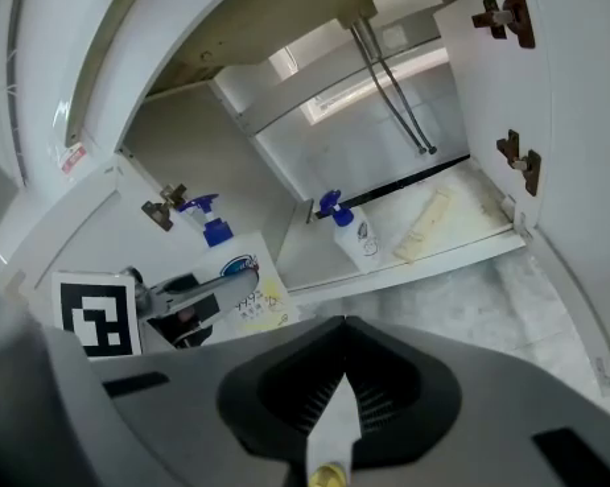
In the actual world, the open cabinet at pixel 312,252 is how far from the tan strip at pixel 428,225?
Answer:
around 11 in
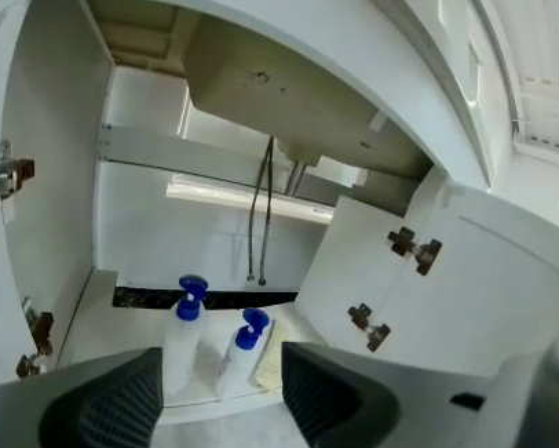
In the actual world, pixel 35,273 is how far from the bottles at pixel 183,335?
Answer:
around 8 in
